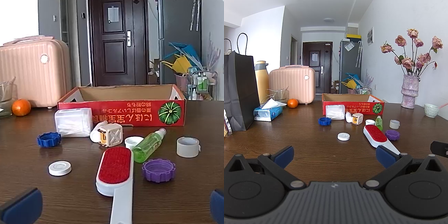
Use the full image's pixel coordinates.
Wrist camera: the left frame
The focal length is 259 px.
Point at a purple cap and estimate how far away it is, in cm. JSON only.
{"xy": [158, 170], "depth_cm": 40.6}
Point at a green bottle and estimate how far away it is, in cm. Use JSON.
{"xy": [149, 146], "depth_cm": 48.4}
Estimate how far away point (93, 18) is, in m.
4.736
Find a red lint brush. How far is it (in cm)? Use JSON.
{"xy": [116, 184], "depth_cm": 35.8}
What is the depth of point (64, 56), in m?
0.856
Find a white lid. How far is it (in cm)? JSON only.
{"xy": [60, 168], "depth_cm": 44.0}
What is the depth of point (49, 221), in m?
0.316
